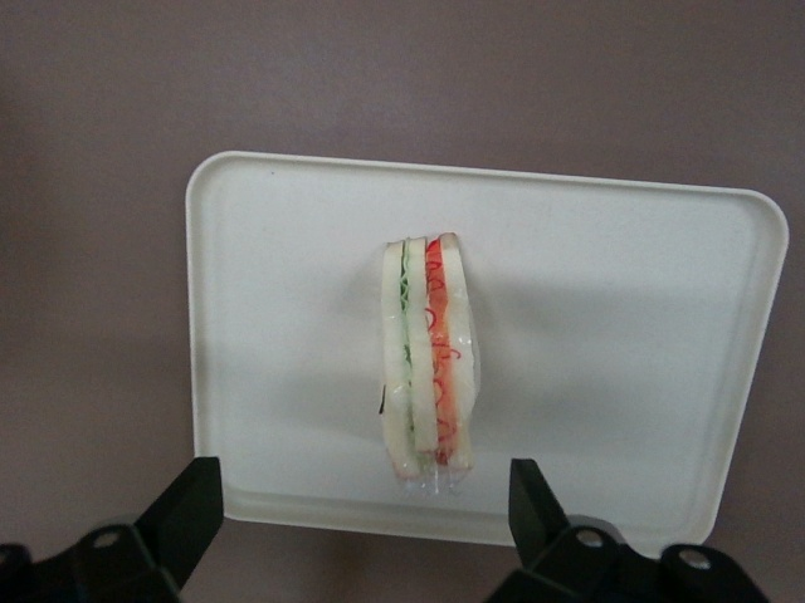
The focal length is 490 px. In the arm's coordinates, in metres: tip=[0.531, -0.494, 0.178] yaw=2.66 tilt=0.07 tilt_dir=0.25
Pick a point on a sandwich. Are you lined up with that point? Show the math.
Sandwich: pixel (425, 366)
Where the gripper would land: (390, 371)
Gap right in the picture: about 0.019 m
Gap up in the picture: about 0.003 m
Picture right, in the arm's axes = (cos(yaw), sin(yaw)) = (cos(2.66), sin(2.66)) = (-0.886, 0.463)
Picture up, in the arm's axes = (-sin(yaw), cos(yaw)) = (-0.463, -0.886)
Move = gap right * picture right + gap up * picture up = 0.019 * (-0.886, 0.463) + 0.003 * (-0.463, -0.886) = (-0.018, 0.006) m
Target = tip + move = (0.531, -0.494) + (-0.018, 0.006) = (0.513, -0.488) m
Distance to move = sqrt((-0.018)^2 + 0.006^2) = 0.019 m
Lined up (within 0.02 m)? 0.019 < 0.02, so yes
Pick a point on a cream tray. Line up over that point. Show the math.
Cream tray: pixel (604, 352)
Where the gripper would land: (390, 371)
Gap right in the picture: about 0.138 m
Gap up in the picture: about -0.015 m, ignoring height (the point only appears above the landing spot because of the viewpoint)
Picture right, in the arm's axes = (cos(yaw), sin(yaw)) = (cos(2.66), sin(2.66)) = (-0.886, 0.463)
Picture up, in the arm's axes = (-sin(yaw), cos(yaw)) = (-0.463, -0.886)
Move = gap right * picture right + gap up * picture up = 0.138 * (-0.886, 0.463) + (-0.015) * (-0.463, -0.886) = (-0.115, 0.077) m
Target = tip + move = (0.531, -0.494) + (-0.115, 0.077) = (0.416, -0.417) m
Distance to move = sqrt((-0.115)^2 + 0.077^2) = 0.138 m
Lined up to begin with (within 0.02 m)? 0.138 >= 0.02, so no
